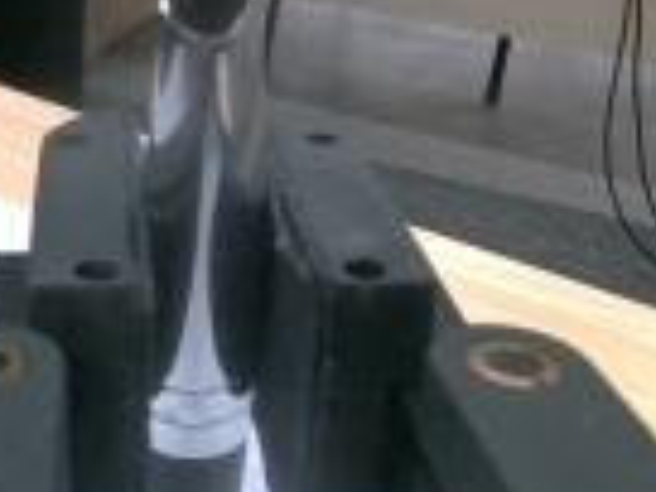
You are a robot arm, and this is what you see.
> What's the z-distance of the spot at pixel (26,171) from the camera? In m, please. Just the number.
0.481
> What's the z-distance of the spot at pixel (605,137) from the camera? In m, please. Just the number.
1.726
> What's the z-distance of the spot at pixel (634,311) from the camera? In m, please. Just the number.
0.420
